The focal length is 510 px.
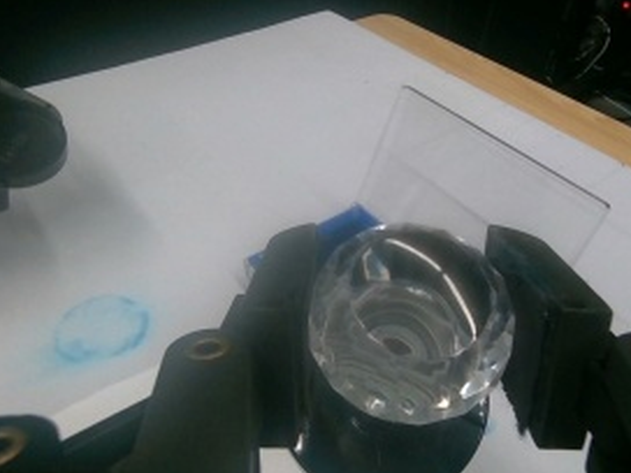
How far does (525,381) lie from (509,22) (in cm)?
156.0

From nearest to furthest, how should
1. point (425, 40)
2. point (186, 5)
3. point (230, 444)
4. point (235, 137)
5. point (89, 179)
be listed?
point (230, 444), point (89, 179), point (235, 137), point (425, 40), point (186, 5)

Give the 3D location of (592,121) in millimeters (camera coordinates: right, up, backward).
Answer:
(274, 114, -478)

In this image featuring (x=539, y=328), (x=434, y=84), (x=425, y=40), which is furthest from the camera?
(x=425, y=40)

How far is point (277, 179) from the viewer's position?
0.38 metres

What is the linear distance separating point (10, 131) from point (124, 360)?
139 mm

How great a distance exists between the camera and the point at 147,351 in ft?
0.90

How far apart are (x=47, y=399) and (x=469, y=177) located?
0.24 metres

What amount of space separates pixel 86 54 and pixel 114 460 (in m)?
1.02

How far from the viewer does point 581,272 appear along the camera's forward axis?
30.9cm

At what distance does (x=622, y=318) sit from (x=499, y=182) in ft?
0.38

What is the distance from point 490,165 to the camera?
0.26m

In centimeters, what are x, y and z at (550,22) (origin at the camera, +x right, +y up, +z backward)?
(68.2, 62.3, -141.7)

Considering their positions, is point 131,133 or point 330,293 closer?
point 330,293

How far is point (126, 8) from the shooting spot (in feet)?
3.20

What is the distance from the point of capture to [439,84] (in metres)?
0.49

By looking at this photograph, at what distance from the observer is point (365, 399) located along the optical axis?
79 millimetres

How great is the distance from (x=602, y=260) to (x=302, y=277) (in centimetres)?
30.1

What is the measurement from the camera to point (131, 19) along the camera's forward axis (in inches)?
39.02

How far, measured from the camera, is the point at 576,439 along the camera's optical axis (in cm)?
7.6

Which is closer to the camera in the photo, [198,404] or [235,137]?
[198,404]

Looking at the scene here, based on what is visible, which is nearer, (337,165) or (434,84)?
(337,165)

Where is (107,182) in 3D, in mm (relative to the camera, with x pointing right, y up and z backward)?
(-150, 39, -382)
